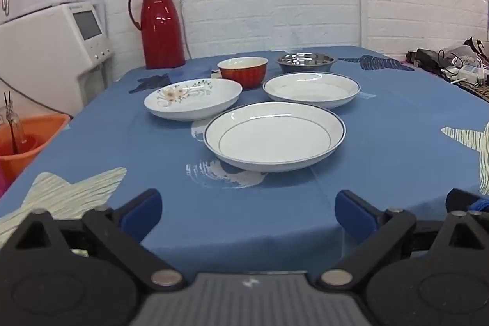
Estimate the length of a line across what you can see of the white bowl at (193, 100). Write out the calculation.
Physical size ~ 17.6 cm
Edges: (147, 108), (241, 91)
Size in the image = sqrt((241 - 147)**2 + (108 - 91)**2) = 96 px
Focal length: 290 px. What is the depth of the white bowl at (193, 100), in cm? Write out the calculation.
Depth = focal length * physical size / size in the image = 290 * 17.6 / 96 = 53.2 cm
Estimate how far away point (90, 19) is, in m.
0.840
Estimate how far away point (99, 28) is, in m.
0.891
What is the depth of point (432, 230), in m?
0.080
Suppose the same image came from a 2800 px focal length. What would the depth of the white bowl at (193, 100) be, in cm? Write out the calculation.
Depth = focal length * physical size / size in the image = 2800 * 17.6 / 96 = 513.3 cm
